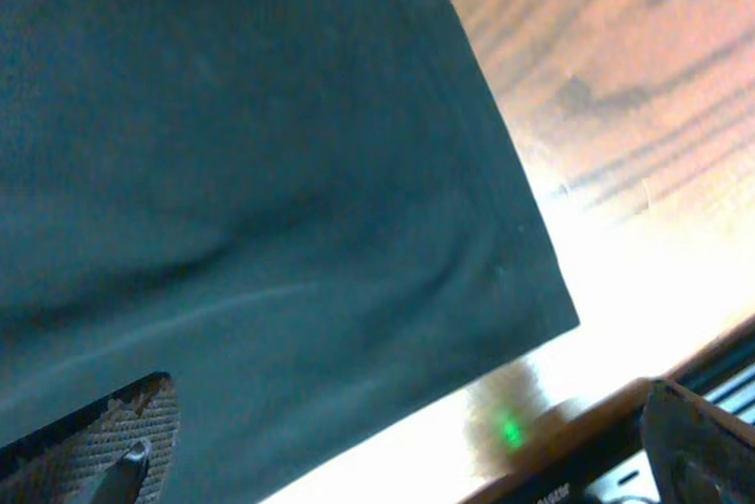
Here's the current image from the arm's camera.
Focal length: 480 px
is the gripper right of the black fabric at (244, 219)
a. Yes
b. No

a.

How far away does the black fabric at (244, 219) sit from the point where this was shot?
a. 660 mm
b. 214 mm
c. 376 mm

b.

